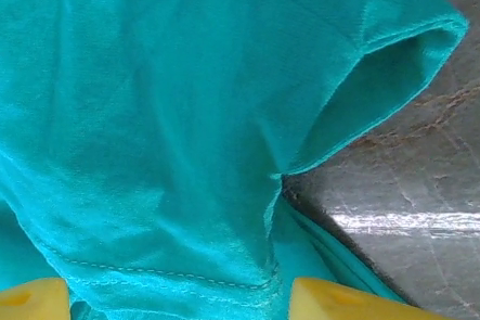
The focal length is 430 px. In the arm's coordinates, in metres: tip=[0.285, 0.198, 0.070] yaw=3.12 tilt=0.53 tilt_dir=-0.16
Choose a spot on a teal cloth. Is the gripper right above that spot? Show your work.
Teal cloth: at (106, 60)
Where the gripper would land: (199, 272)
Gap right in the picture ≈ -0.029 m
Gap up in the picture ≈ 0.046 m
Picture right, in the arm's axes = (cos(yaw), sin(yaw)) = (cos(3.12), sin(3.12)) = (-1.000, 0.022)
Picture up, in the arm's axes = (-sin(yaw), cos(yaw)) = (-0.022, -1.000)
Move = gap right × picture right + gap up × picture up = -0.029 × (-1.000, 0.022) + 0.046 × (-0.022, -1.000) = (0.028, -0.047) m
Goal = tip + move = (0.285, 0.198) + (0.028, -0.047) = (0.313, 0.151) m
Length of the move = √(0.028² + (-0.047)²) = 0.055 m
Lined up (within 0.02 m)? 0.055 ≥ 0.02, so no
